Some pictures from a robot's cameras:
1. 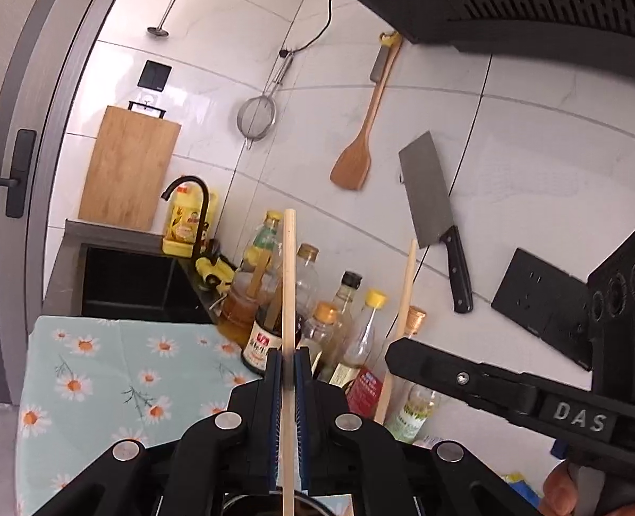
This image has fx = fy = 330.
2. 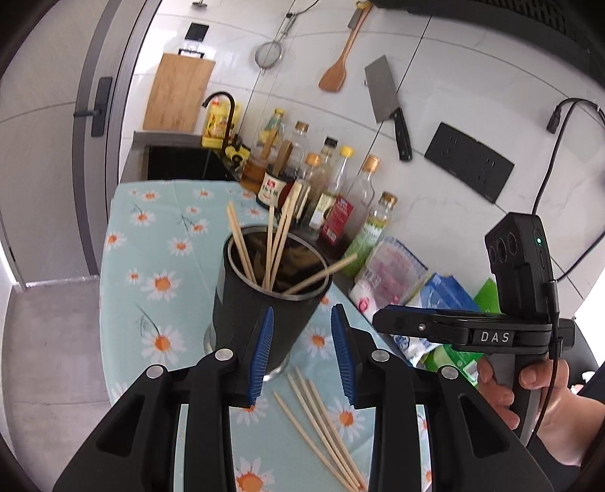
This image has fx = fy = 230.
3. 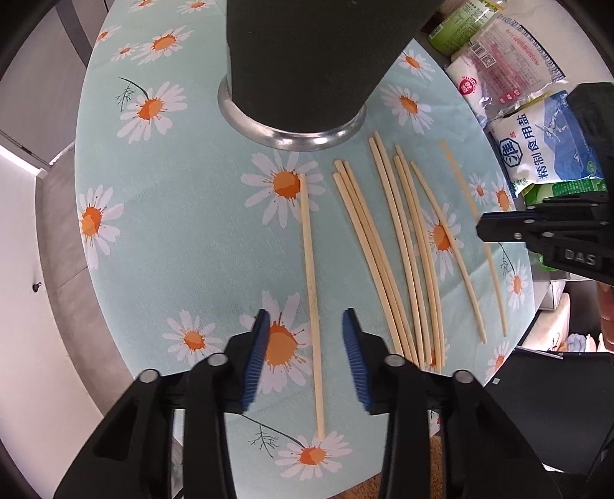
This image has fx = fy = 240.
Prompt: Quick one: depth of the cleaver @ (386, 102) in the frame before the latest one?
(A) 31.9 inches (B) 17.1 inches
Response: (B)

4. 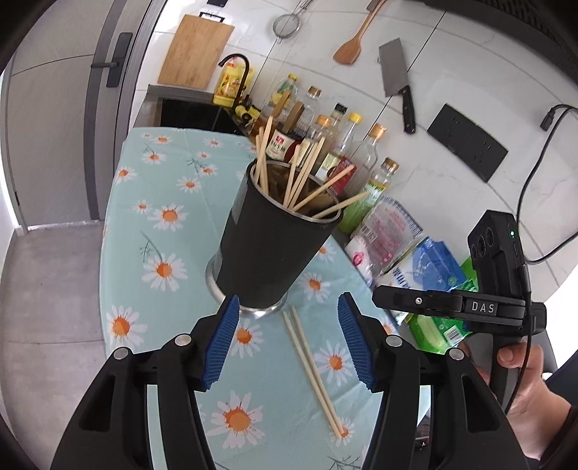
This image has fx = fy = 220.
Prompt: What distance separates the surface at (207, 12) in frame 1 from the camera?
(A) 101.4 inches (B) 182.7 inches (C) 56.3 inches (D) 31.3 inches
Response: (D)

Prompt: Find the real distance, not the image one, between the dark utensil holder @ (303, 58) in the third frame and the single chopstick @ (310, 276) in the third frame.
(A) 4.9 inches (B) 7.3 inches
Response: (A)

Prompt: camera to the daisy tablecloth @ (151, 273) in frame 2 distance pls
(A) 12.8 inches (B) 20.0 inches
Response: (A)

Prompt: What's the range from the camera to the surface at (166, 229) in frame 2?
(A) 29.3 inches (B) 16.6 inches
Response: (B)

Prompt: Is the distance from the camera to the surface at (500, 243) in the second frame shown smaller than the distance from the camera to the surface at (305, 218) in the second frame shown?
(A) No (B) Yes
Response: (B)

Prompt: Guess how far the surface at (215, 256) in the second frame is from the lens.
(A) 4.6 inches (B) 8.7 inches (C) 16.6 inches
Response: (C)

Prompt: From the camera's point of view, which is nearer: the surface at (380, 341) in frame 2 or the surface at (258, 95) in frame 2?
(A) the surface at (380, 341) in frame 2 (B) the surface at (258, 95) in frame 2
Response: (A)

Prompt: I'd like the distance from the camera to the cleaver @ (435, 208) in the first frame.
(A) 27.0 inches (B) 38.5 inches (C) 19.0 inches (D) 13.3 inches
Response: (C)

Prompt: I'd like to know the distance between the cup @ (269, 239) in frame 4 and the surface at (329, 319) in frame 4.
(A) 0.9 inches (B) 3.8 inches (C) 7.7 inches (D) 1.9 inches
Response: (C)

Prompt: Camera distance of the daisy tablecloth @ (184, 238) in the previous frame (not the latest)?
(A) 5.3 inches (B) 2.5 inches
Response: (A)

